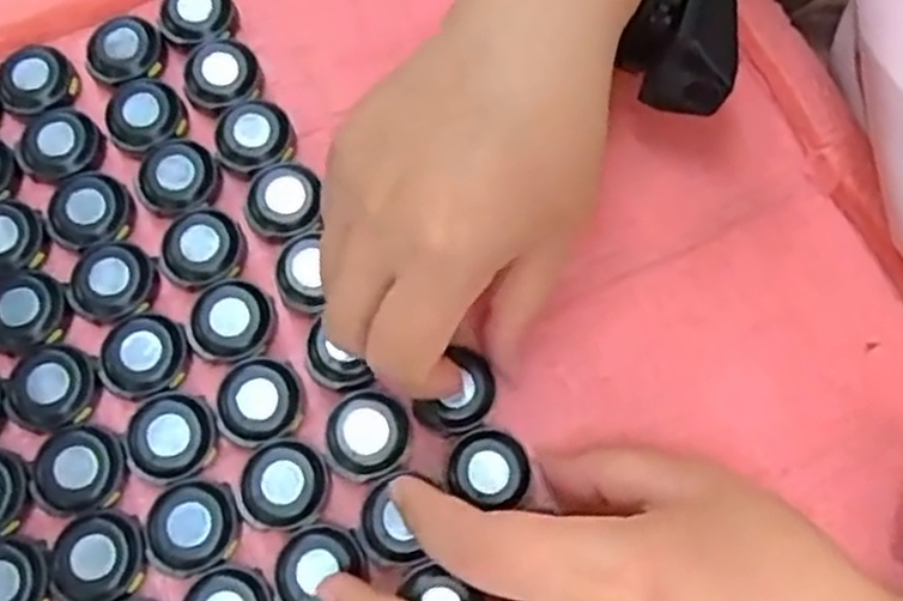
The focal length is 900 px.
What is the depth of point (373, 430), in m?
0.30
